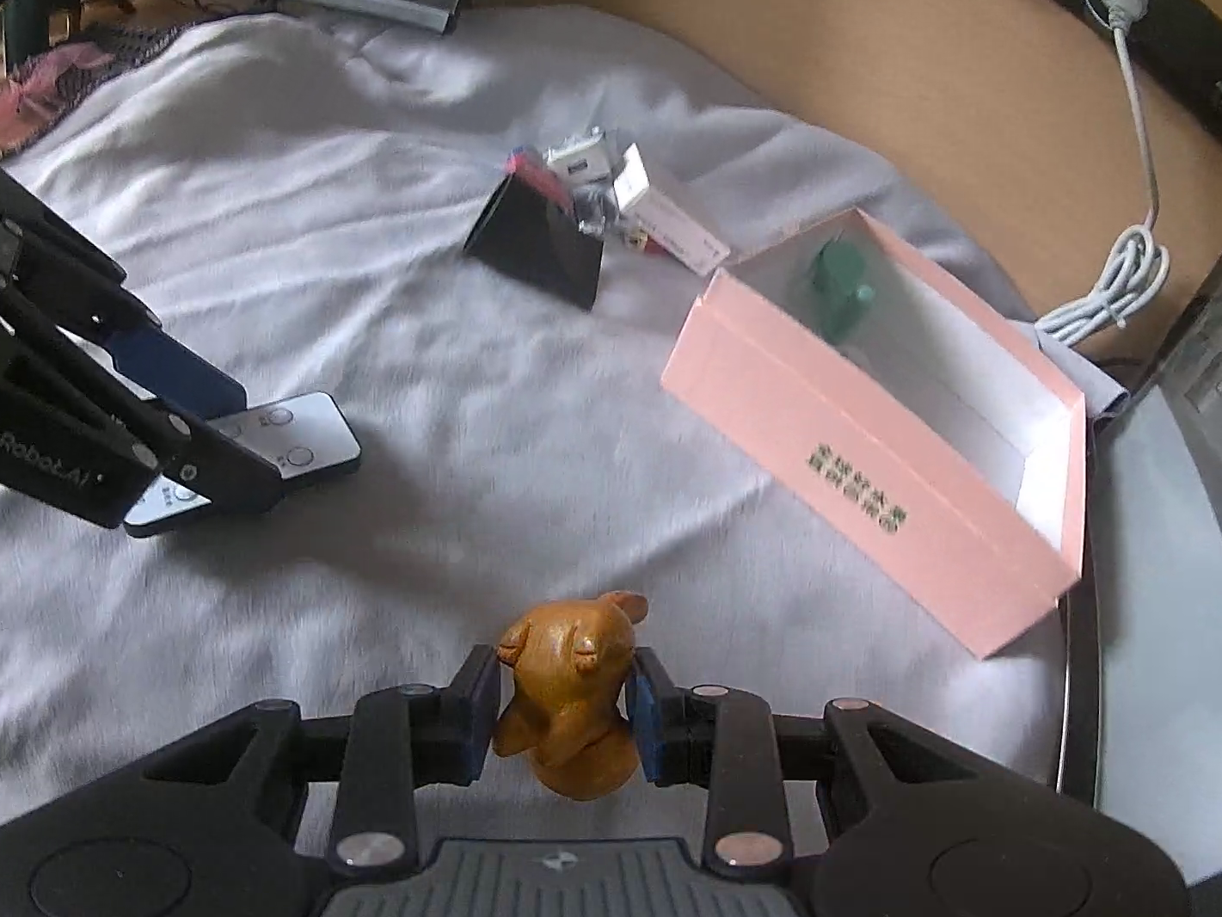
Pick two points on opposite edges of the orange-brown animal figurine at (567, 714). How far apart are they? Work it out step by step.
Physical span ~ 4.4 cm
Endpoints: (563, 796), (573, 600)
Apparent span = sqrt((573 - 563)**2 + (796 - 600)**2) = 196 px
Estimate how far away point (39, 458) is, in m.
0.095
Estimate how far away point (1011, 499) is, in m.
0.316
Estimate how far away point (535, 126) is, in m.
0.409
